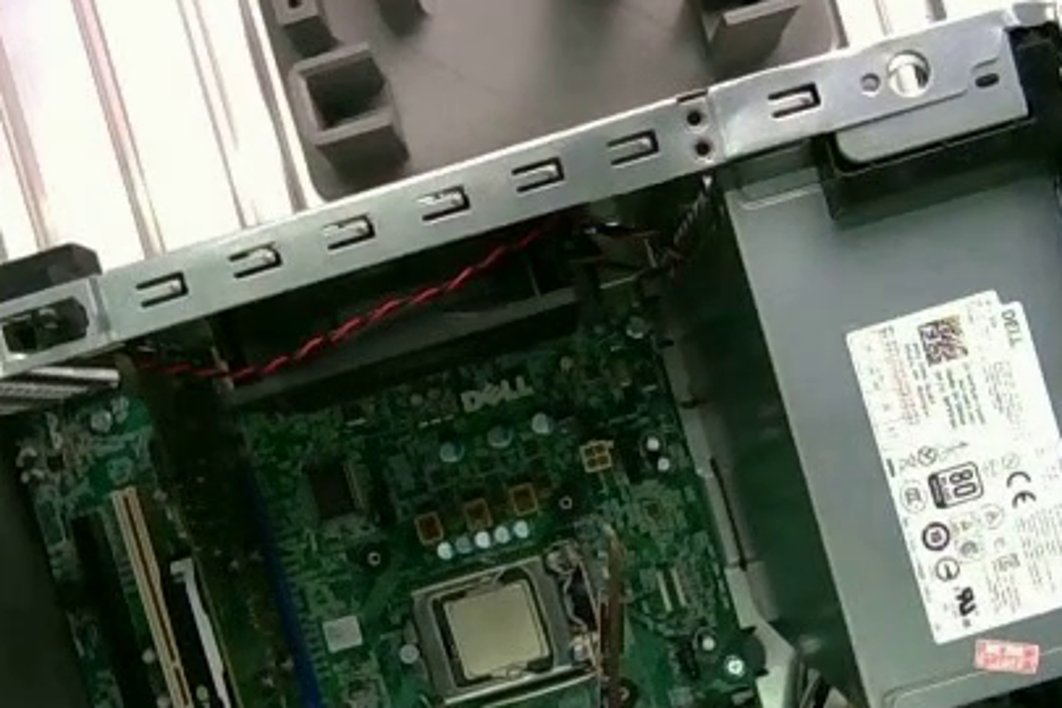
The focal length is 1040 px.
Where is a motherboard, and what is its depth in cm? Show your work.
Location: (334, 604)
Edges: (94, 700), (725, 579)
Apparent size = √((725 - 94)² + (700 - 579)²) = 642 px
Physical size ≈ 24.2 cm
Distance = focal length · physical size / apparent size = 1040 · 24.2 / 642 = 39.2 cm
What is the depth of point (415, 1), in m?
0.384
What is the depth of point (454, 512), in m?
0.388
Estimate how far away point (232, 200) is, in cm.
40.1
